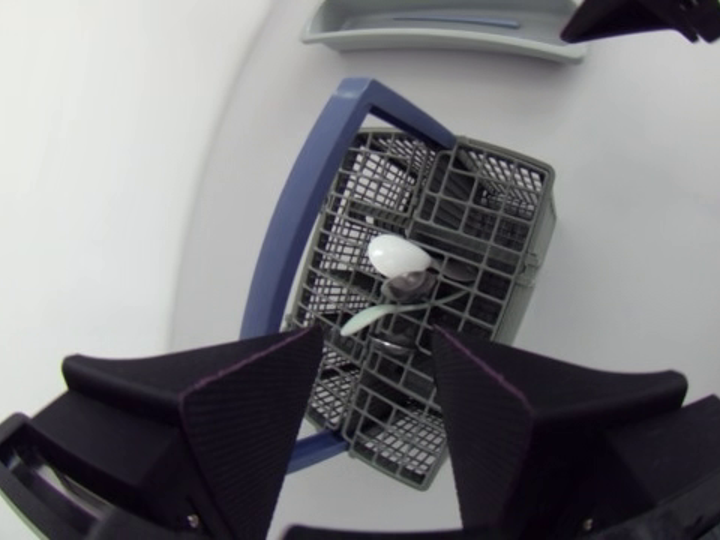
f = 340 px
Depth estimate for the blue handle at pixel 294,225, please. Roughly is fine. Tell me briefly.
About 5 inches.
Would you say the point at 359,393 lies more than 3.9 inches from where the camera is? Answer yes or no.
yes
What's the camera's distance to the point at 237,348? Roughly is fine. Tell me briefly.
Maybe 3 inches.
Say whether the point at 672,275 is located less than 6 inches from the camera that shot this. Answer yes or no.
no
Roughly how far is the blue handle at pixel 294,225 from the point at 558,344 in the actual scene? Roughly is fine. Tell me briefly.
10 inches or so.
